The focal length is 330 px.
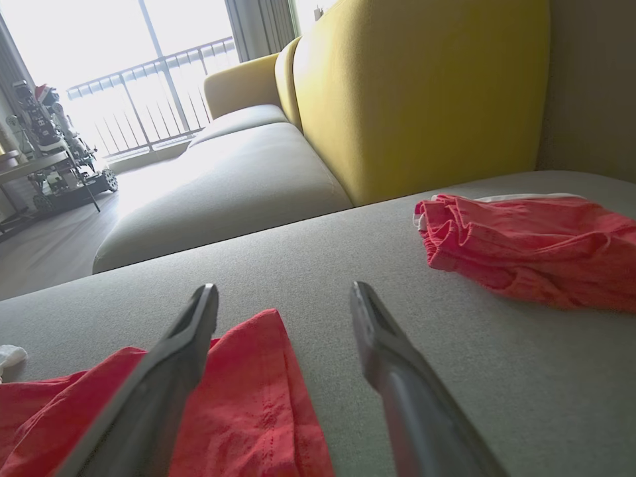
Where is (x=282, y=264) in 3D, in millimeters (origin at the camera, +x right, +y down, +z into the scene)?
(-38, 28, 348)

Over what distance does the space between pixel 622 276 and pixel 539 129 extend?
41.6 cm

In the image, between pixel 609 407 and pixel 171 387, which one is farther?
pixel 609 407

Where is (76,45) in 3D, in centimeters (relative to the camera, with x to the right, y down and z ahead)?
(-222.9, -180.3, 273.2)

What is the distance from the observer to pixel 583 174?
482 millimetres

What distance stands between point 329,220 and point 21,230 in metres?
2.78

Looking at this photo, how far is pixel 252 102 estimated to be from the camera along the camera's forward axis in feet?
7.59

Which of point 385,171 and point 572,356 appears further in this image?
point 385,171

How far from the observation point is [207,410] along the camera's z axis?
0.663 ft

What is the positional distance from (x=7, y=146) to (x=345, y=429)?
3546 millimetres

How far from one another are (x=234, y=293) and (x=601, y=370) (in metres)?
0.27

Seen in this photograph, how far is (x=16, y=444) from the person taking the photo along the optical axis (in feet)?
0.66

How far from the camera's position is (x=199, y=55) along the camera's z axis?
9.572 feet

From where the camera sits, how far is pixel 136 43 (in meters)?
2.81

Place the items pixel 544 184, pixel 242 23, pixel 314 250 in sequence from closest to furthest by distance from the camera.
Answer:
pixel 314 250
pixel 544 184
pixel 242 23

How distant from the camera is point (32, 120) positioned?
6.724 feet

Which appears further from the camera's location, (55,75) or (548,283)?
(55,75)

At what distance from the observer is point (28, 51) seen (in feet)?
8.79

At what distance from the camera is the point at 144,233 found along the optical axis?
63.7 cm

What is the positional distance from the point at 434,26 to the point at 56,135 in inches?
104.75

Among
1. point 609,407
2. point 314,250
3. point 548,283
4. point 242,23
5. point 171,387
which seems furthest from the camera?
point 242,23

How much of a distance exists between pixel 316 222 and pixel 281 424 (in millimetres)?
288

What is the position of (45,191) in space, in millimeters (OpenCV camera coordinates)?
(-2126, -372, 2302)
